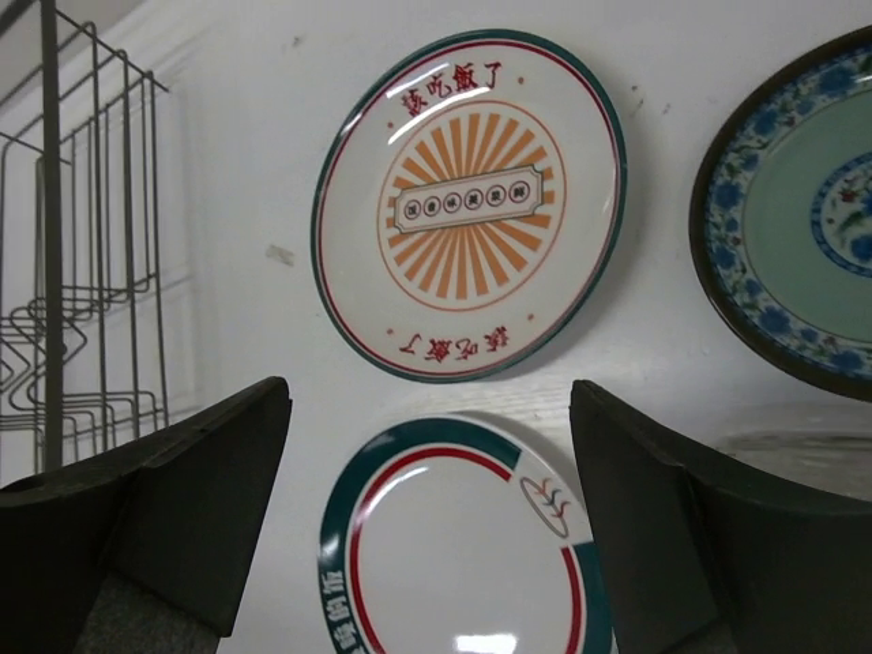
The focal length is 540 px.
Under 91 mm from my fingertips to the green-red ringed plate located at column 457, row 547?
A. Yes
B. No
B
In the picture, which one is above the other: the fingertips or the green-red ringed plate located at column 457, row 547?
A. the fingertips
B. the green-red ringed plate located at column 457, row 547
A
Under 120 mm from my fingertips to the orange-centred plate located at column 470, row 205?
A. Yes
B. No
B
